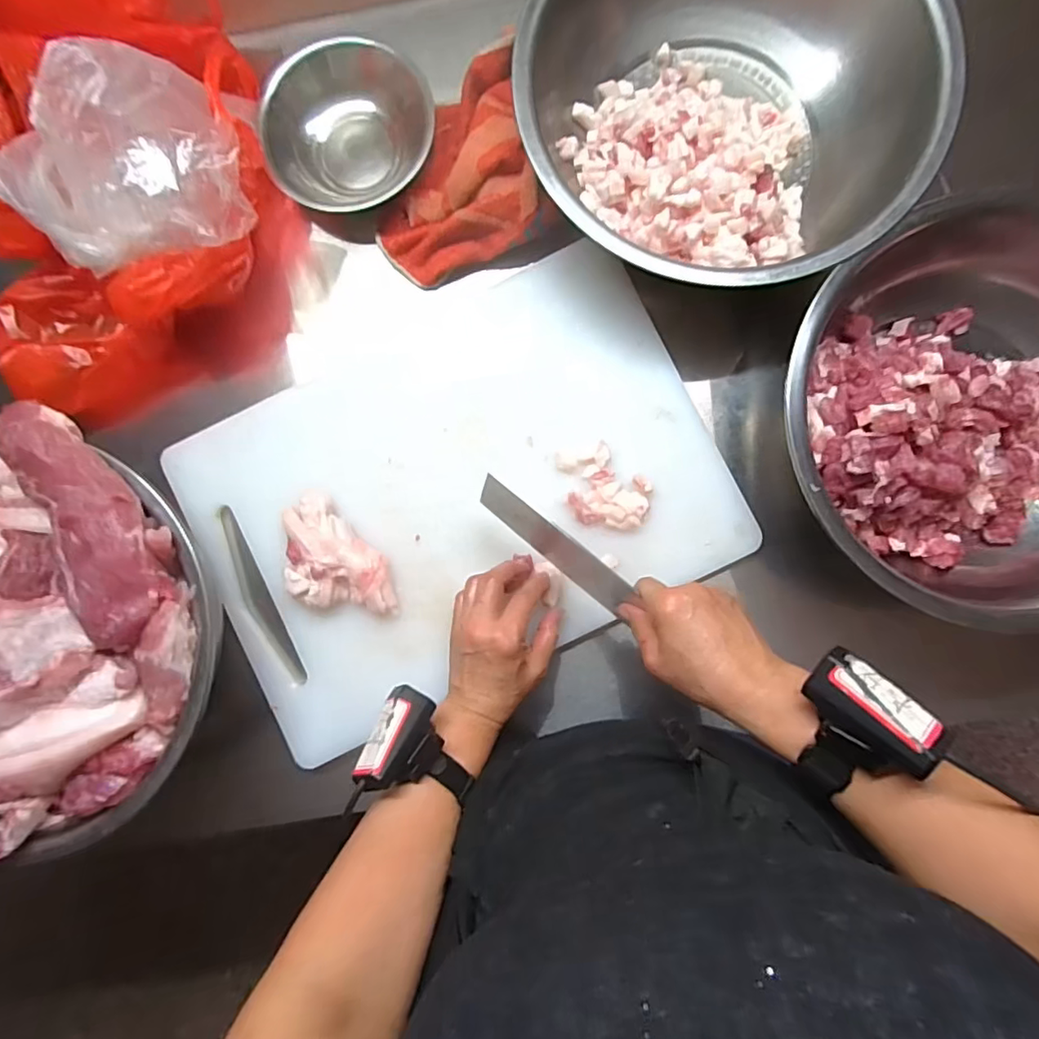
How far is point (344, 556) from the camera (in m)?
0.489
